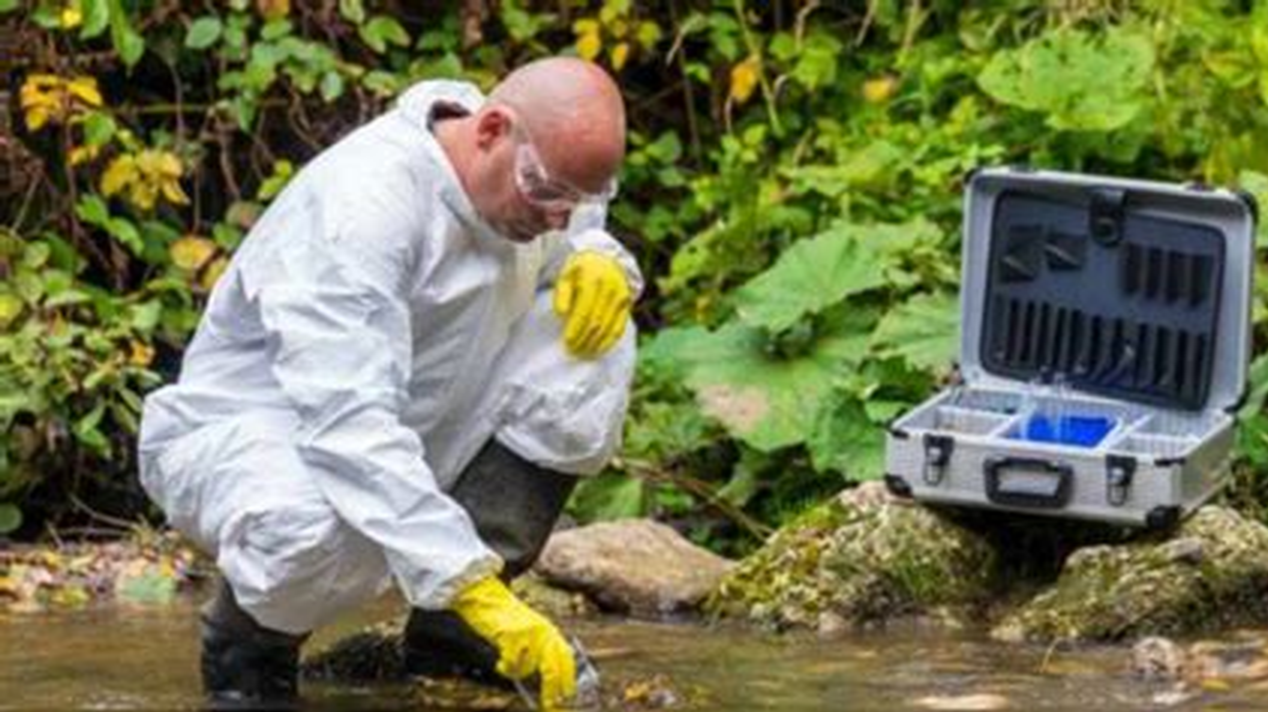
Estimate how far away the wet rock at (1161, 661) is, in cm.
989.7
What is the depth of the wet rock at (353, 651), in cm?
964.5
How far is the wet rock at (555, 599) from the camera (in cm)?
1157.8
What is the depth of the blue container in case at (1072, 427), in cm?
1167.5
